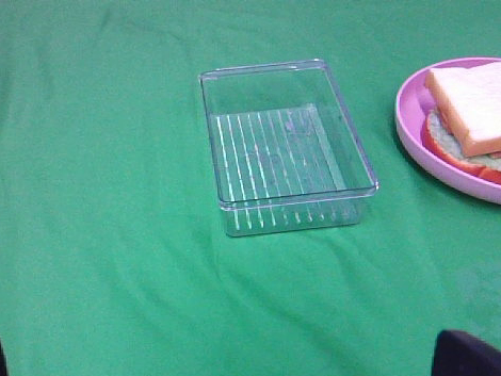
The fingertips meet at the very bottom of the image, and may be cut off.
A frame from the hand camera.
jaw tip to the sandwich distance (cm):
44
